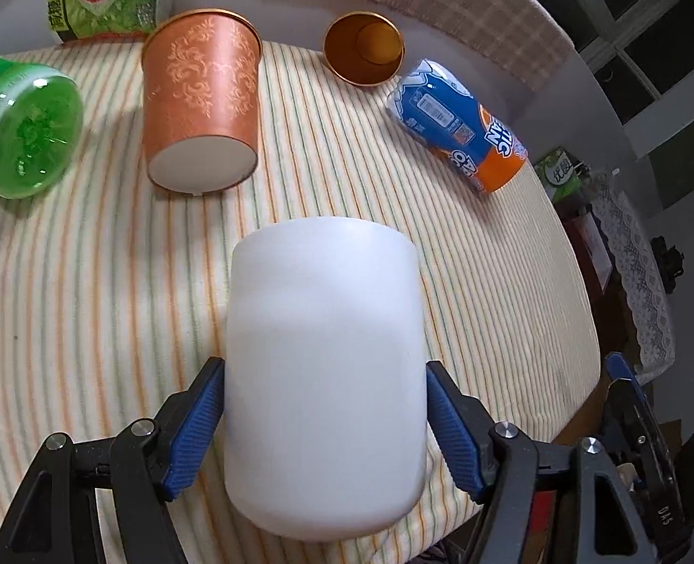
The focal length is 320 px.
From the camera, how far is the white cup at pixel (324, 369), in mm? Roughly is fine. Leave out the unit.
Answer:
76
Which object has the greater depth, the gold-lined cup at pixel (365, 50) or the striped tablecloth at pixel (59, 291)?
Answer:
gold-lined cup
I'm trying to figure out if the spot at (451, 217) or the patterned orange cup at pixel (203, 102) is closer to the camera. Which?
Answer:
patterned orange cup at pixel (203, 102)
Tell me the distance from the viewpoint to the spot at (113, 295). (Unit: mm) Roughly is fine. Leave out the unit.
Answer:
112
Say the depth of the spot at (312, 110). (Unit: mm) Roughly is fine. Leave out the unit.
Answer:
213
